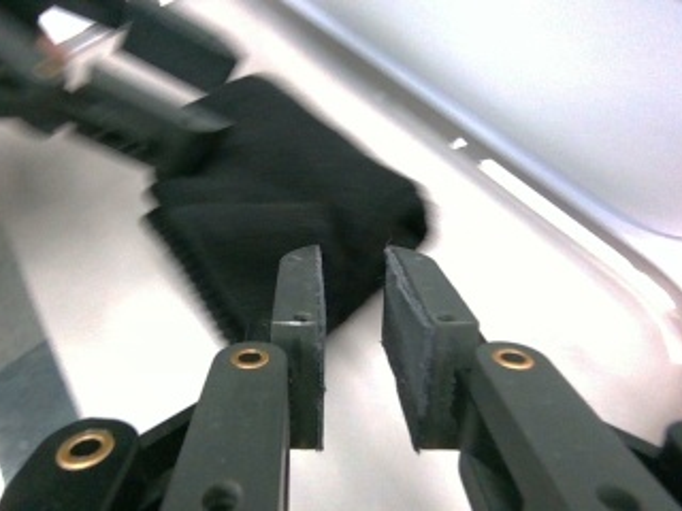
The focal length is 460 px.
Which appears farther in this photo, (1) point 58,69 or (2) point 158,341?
(2) point 158,341

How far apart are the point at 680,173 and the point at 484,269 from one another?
0.193ft

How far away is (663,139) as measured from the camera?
13.0cm

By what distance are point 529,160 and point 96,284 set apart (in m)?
0.169

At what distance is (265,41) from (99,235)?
0.129m

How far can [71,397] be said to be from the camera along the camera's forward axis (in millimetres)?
147

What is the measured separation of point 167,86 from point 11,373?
0.477 ft

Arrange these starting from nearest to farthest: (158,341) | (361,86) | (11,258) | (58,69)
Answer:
(58,69), (158,341), (11,258), (361,86)

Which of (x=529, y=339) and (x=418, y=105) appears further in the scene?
(x=418, y=105)

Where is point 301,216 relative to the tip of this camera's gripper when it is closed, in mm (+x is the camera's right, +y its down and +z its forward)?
(-13, -17, 9)

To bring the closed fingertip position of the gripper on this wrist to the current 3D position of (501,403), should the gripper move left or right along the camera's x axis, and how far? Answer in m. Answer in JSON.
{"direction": "right", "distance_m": 0.018}

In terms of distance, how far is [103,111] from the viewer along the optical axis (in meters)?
0.121

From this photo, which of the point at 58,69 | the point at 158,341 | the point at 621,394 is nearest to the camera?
the point at 58,69

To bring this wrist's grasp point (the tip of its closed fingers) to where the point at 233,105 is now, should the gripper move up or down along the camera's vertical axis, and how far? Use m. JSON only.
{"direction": "up", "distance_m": 0.057}

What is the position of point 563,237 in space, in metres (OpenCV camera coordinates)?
(0.075, -0.006, 0.160)

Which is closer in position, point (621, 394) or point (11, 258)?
point (621, 394)

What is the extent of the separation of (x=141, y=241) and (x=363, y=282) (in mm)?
98

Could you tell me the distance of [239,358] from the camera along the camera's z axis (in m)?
0.066

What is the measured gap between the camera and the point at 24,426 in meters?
0.143

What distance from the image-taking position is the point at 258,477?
4.7cm

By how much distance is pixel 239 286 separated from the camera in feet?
0.388

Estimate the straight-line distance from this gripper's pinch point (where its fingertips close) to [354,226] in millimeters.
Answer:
16

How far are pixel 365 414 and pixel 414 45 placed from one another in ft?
0.474

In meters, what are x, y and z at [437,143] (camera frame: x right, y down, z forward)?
(0.038, -0.045, 0.187)

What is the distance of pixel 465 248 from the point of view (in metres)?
0.162

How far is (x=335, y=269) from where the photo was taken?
12.2cm

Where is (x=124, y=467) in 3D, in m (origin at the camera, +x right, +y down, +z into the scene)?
(-0.024, 0.024, 0.050)
